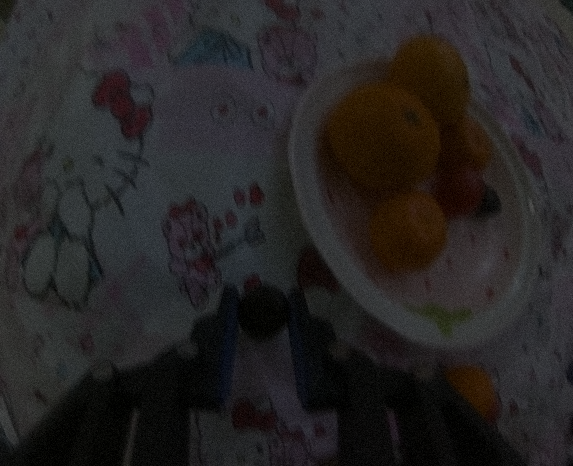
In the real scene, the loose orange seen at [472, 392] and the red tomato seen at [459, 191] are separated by 12.0 cm, point to point.
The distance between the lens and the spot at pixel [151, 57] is 14.0 cm.
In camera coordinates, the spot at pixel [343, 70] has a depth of 15.7 cm.
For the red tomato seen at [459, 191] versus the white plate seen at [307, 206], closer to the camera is the white plate.
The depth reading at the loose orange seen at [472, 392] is 11.5 cm.
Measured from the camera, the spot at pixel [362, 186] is 16.0 cm away.
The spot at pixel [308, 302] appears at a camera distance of 14.0 cm.
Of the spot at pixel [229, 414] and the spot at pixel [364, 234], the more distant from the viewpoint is the spot at pixel [364, 234].
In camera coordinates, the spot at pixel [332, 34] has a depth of 17.8 cm.
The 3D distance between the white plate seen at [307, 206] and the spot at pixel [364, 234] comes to 4.1 cm.
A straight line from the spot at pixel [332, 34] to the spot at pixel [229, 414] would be 26.0 cm long.
